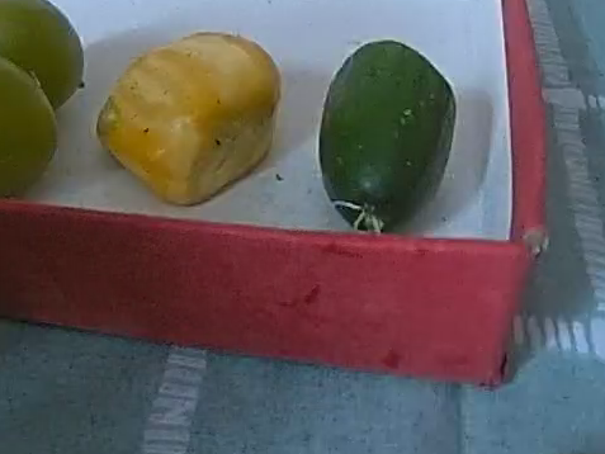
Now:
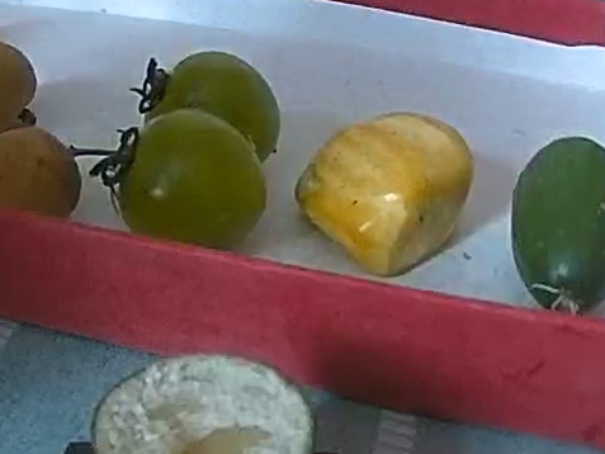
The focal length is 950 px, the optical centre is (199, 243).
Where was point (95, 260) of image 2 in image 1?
out of view
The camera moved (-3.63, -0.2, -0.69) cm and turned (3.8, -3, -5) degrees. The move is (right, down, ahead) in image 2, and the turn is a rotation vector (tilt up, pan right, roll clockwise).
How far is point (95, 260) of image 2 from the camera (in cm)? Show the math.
In image 1: out of view, so can't triangulate
Depth ~ 19.2 cm
